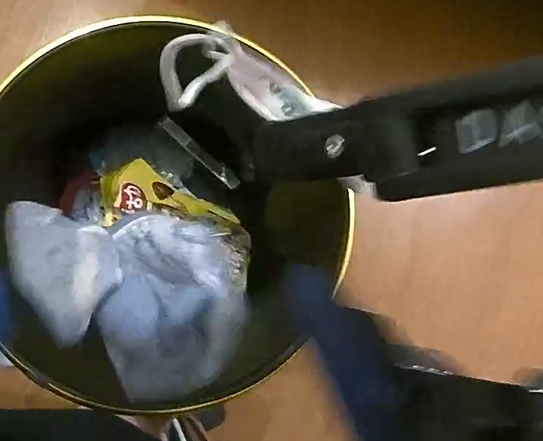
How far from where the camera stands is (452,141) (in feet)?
0.30

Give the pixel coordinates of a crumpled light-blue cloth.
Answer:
(139, 294)

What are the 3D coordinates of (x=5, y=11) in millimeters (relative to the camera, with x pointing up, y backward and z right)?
(255, -456, -316)

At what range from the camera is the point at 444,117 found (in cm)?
9.2

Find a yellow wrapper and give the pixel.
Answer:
[139, 192]

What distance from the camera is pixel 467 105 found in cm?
9.0

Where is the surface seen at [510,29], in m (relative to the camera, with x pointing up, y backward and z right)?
(0.277, -0.633, 0.404)

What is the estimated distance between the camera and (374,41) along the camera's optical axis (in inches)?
22.16

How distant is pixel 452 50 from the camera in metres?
0.60

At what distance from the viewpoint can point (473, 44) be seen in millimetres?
608

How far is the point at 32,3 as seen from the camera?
0.46 metres

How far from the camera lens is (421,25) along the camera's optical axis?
1.915 feet
